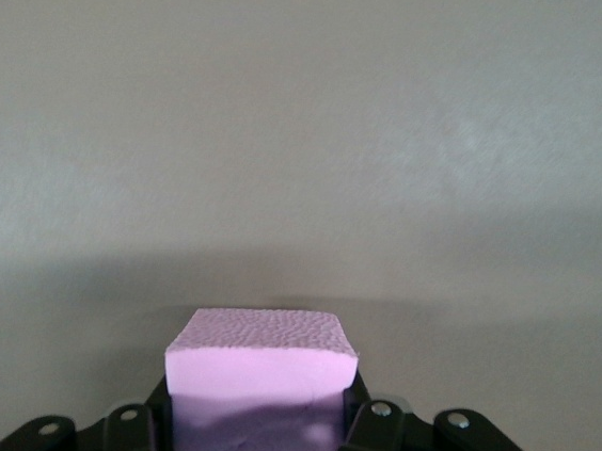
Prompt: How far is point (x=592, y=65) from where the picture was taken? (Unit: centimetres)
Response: 22.1 cm

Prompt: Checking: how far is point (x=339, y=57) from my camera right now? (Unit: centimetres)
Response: 22.4 cm

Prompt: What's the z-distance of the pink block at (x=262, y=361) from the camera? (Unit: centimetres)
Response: 12.4 cm

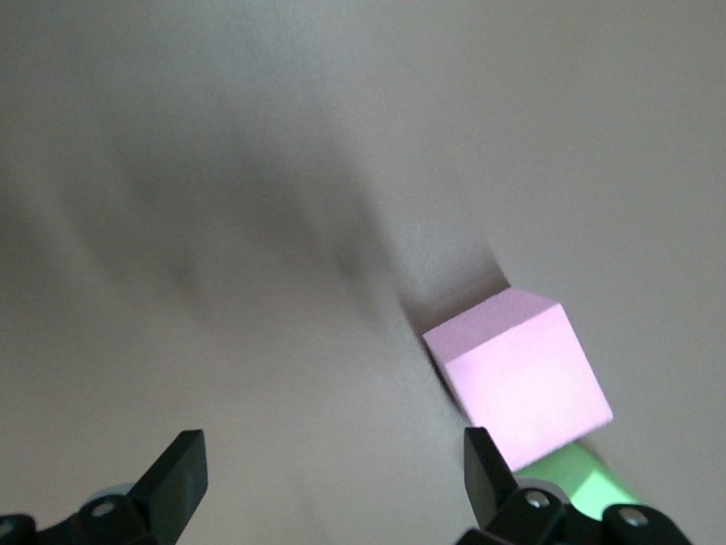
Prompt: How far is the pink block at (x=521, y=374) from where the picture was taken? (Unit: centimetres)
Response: 19.7 cm

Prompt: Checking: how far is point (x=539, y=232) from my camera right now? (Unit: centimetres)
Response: 25.4 cm

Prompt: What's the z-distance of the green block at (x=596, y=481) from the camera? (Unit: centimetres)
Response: 20.3 cm

